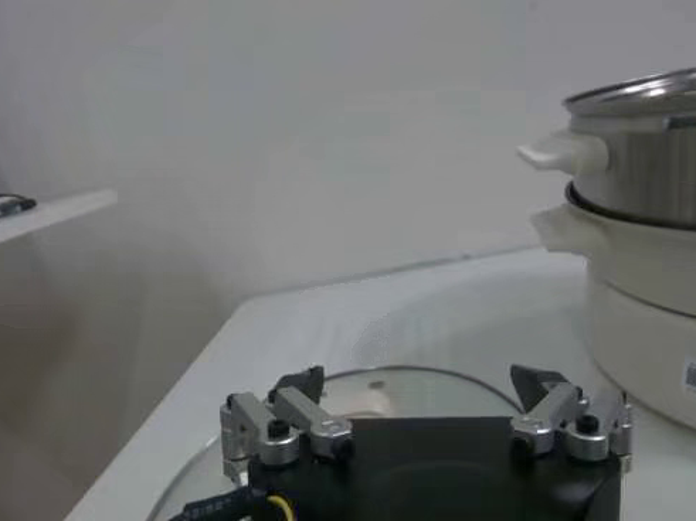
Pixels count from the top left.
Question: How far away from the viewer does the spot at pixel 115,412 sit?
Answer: I'd estimate 34.6 inches.

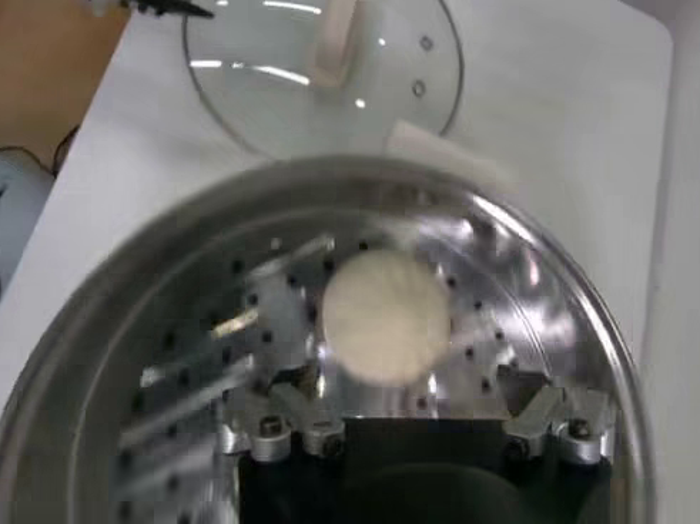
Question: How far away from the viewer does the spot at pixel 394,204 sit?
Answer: I'd estimate 10.9 inches.

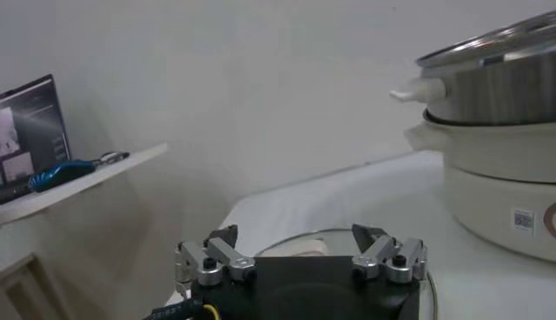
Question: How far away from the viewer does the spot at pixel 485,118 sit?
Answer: I'd estimate 10.7 inches.

